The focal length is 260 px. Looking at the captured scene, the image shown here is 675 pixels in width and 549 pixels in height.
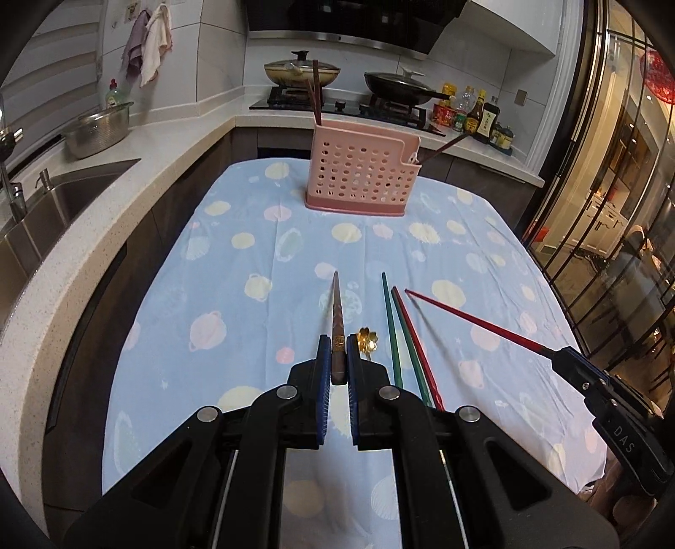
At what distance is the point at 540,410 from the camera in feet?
0.730

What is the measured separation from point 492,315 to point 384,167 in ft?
0.925

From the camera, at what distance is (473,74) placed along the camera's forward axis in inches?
39.08

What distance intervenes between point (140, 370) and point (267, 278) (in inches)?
7.41

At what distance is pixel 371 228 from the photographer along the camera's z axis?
416 millimetres

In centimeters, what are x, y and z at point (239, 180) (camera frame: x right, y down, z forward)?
(-19.7, -18.7, 47.0)

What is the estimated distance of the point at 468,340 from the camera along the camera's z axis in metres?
0.291

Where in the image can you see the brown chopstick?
[336,327]

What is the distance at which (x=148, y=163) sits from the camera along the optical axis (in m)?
0.387

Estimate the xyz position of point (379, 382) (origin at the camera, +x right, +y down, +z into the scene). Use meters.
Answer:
(0.013, 0.035, 0.078)

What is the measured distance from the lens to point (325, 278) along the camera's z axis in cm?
32.6

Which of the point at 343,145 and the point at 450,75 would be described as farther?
the point at 450,75

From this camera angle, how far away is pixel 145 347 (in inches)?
8.43

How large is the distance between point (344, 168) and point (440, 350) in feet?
0.970

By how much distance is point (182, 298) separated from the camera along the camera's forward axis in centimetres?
26.5

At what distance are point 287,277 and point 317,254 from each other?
0.196 feet

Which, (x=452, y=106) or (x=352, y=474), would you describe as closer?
(x=352, y=474)

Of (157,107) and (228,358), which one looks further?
(157,107)
